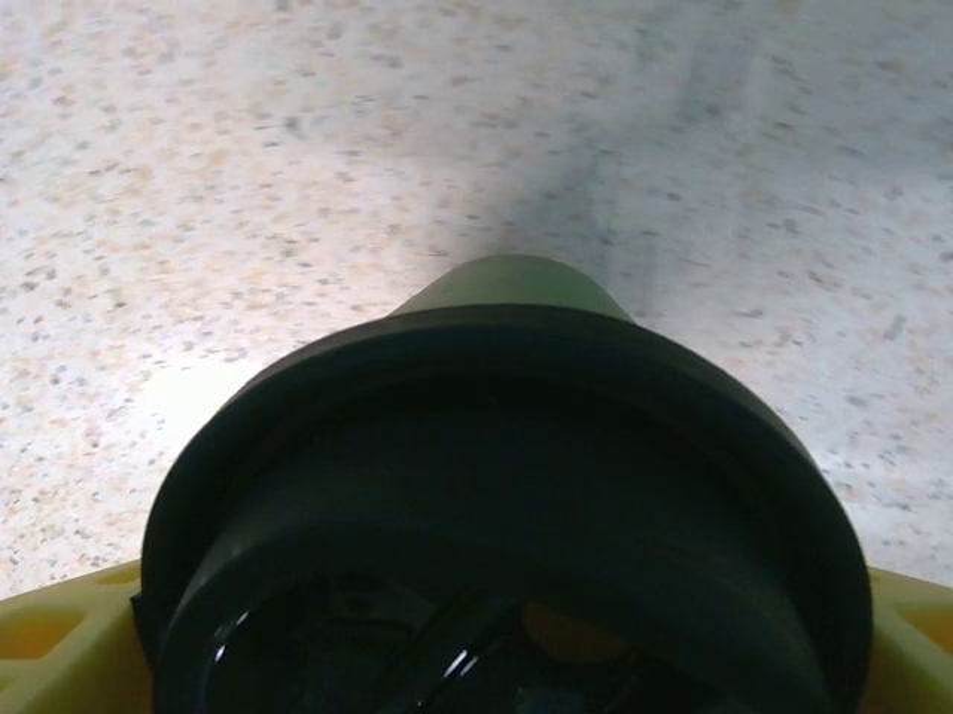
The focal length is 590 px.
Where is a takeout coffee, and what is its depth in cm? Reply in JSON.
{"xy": [507, 491], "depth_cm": 5.5}
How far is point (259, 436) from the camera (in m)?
0.069
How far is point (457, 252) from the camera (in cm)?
18.0
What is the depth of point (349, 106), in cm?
16.8
